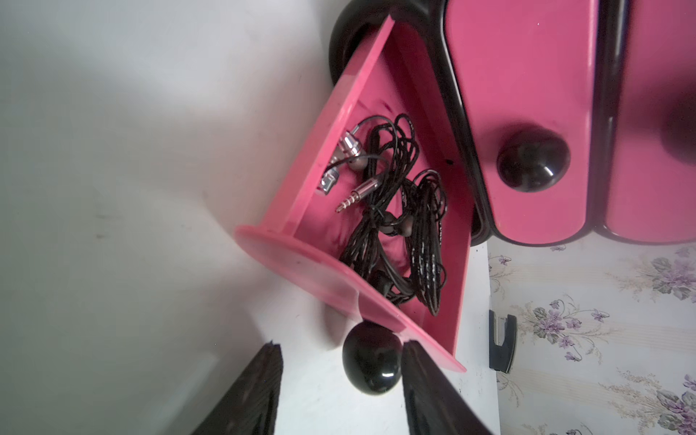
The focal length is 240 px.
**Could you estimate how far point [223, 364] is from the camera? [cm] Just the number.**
8.8

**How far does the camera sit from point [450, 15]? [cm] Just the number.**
10.4

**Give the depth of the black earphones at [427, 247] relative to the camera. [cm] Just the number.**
13.4

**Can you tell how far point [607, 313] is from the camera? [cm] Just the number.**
48.9

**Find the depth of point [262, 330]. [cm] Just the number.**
10.2

